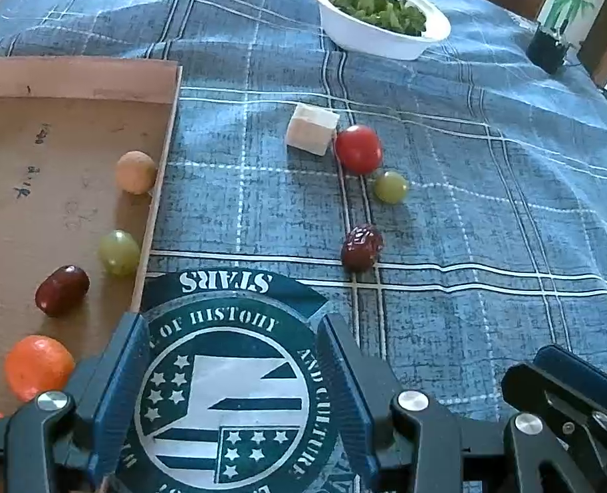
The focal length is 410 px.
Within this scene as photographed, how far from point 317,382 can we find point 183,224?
0.117 metres

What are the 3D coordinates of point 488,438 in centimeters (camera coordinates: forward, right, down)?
(7.8, 4.2, 4.2)

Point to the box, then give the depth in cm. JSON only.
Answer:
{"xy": [77, 182], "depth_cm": 22.4}

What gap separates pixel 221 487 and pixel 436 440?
12.8 cm

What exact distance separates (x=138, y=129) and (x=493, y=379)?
0.281 m

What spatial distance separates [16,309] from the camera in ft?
0.570

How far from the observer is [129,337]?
0.327 ft

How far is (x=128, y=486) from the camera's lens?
15.0 centimetres

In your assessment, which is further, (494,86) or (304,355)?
(494,86)

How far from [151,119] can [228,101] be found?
6.2cm

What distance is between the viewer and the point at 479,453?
0.241 feet

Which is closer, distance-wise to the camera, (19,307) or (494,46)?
(19,307)

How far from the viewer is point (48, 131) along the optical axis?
24.1cm

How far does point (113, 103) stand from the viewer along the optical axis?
26.7cm

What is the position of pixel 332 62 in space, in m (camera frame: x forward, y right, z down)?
(0.337, 0.030, -0.160)

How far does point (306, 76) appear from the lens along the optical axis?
1.089ft

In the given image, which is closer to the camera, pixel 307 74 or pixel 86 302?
pixel 86 302

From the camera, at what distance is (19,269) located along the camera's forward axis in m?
0.185
